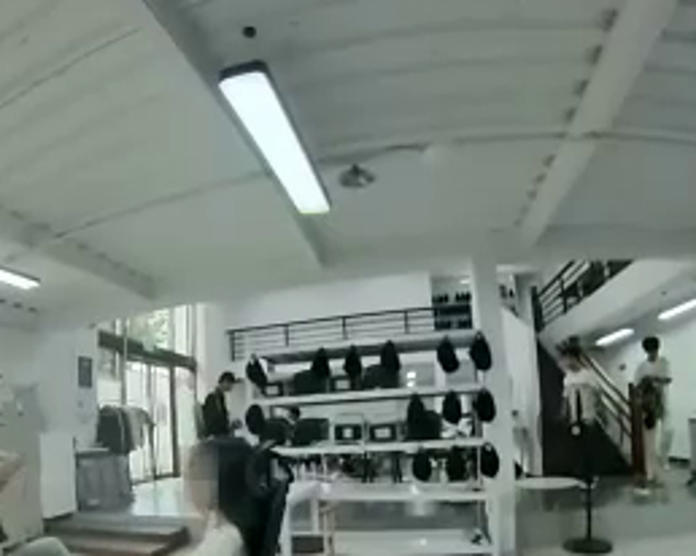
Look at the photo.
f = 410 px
Estimate the camera's range to pixel column 252, row 368. Measure in meters. Digits only. 3.37
Pixel column 497, row 411 is it farther from camera than pixel column 90, row 473? Return a boolean. false
Find the distance between pixel column 316, row 222 and the camera. Measure in meters. Digits only. 3.67
